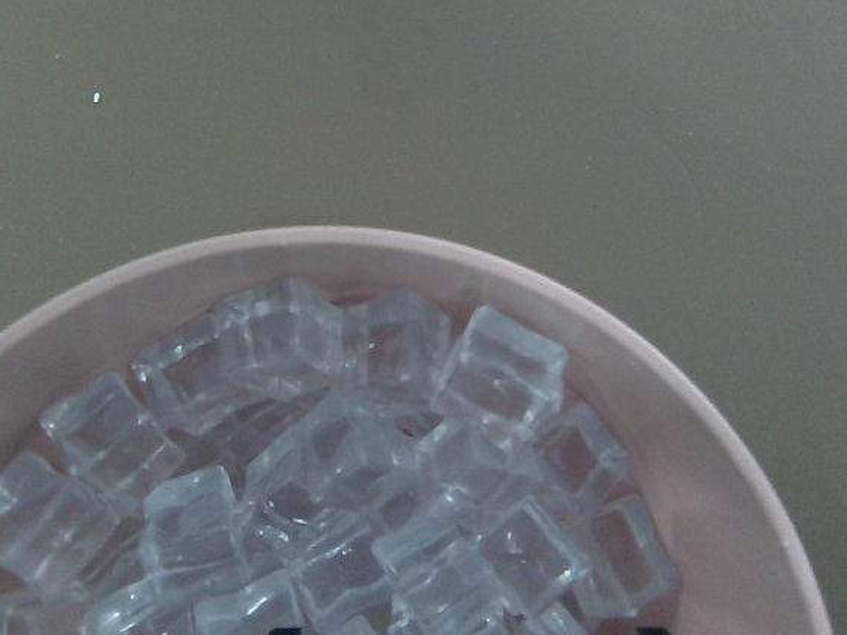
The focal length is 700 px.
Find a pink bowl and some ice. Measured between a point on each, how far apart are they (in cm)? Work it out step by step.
Pink bowl: pixel (726, 529), depth: about 21.4 cm
Ice: pixel (38, 521), depth: about 17.2 cm
Gap in the image plane: about 18.9 cm
Depth gap = 21.4 - 17.2 = 4.2 cm
Straight-line distance = sqrt(gap in the image plane^2 + depth gap^2) = sqrt(18.9^2 + 4.2^2) = 19.4 cm
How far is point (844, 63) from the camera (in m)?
0.248
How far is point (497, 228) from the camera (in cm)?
23.6
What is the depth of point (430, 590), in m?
0.171
